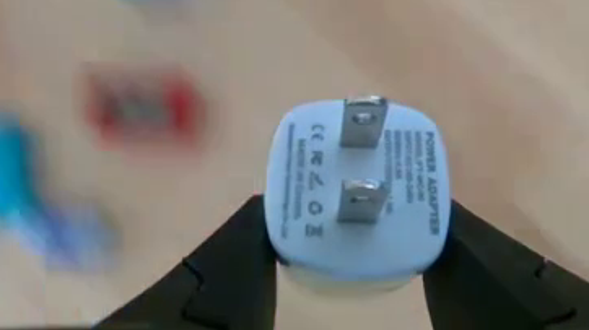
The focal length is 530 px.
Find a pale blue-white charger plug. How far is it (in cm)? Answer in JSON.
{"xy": [358, 191], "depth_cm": 7.9}
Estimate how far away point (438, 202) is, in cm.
8.6
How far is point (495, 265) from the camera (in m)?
0.074
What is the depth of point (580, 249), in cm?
21.9
